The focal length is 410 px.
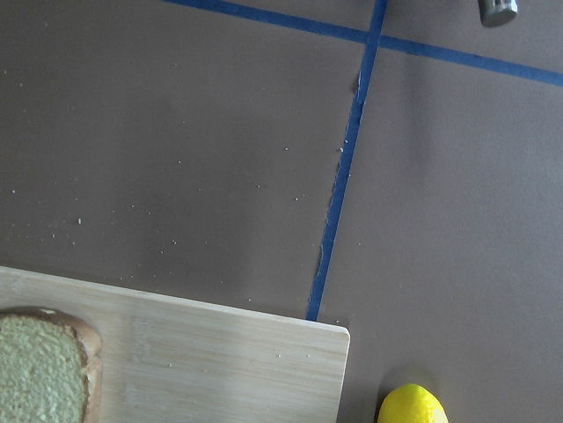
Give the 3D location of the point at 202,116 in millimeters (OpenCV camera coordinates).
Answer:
(-70, -81, 354)

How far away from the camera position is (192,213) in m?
0.357

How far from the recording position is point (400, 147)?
1.153 feet

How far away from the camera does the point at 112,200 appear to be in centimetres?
35.7

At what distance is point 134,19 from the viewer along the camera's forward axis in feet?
1.159

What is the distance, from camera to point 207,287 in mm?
357

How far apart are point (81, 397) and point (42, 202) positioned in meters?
0.168

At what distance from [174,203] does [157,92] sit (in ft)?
0.318

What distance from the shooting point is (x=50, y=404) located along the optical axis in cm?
32.4

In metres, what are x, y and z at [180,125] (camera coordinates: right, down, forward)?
(-0.089, -0.074, 0.355)

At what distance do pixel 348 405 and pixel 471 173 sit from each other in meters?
0.229

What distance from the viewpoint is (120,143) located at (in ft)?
1.168

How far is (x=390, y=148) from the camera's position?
0.352 meters

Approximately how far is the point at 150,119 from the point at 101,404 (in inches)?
9.77

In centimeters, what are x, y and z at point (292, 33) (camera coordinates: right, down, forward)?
(0.9, -15.3, 35.1)

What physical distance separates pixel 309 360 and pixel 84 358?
0.599 ft

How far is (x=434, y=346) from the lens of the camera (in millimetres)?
355

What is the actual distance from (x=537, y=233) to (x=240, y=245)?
258 millimetres
